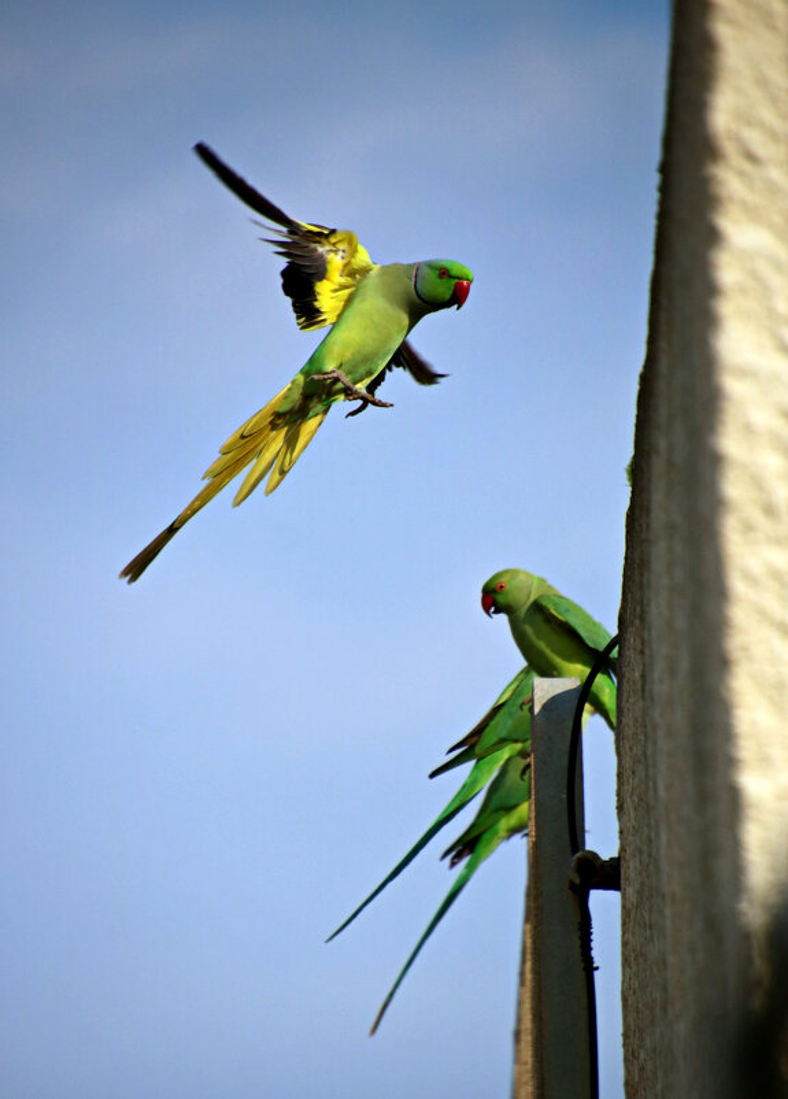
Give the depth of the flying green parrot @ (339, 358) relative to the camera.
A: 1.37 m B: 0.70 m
A: 1.37 m
